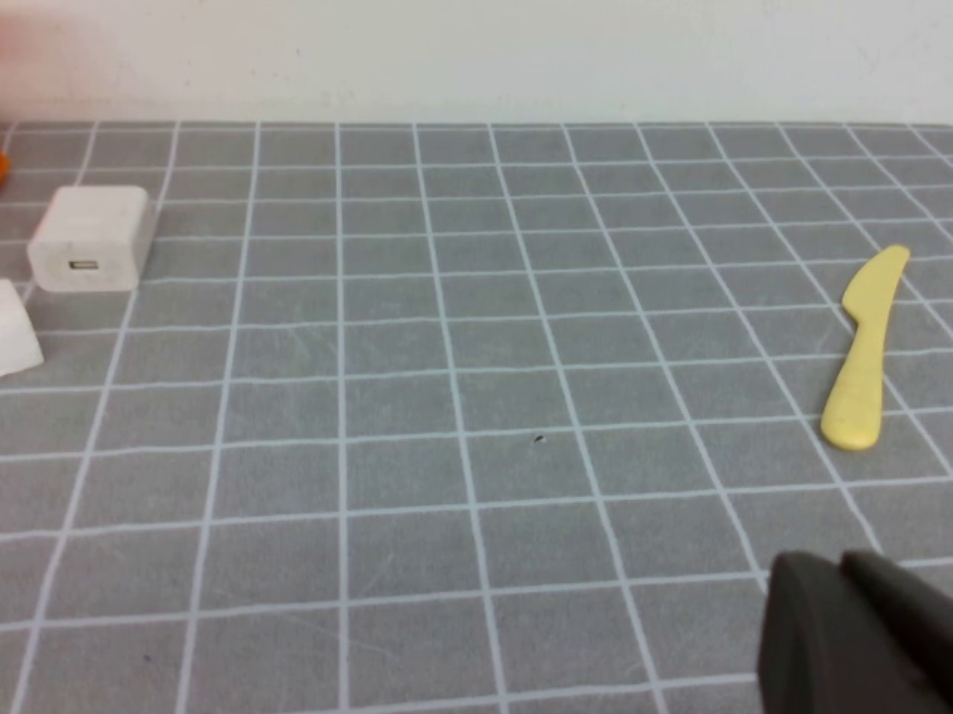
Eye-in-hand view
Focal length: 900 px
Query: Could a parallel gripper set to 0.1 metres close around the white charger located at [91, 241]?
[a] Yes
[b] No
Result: [a] Yes
